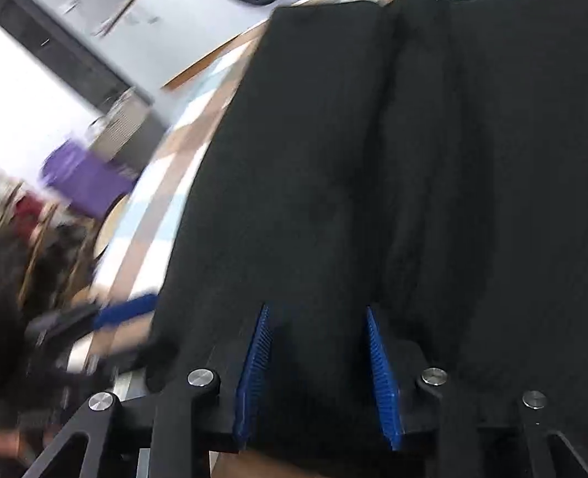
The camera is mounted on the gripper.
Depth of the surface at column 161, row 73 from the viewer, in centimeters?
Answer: Somewhere near 263.5 centimeters.
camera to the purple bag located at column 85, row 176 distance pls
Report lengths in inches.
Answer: Roughly 53.7 inches.
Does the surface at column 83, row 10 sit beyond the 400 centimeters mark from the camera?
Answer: No.
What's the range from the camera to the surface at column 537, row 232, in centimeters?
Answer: I'd say 10.8 centimeters.
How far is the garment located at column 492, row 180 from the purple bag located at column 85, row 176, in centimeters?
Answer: Looks like 167.3 centimeters.
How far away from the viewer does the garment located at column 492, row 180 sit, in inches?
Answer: The depth is 5.0 inches.
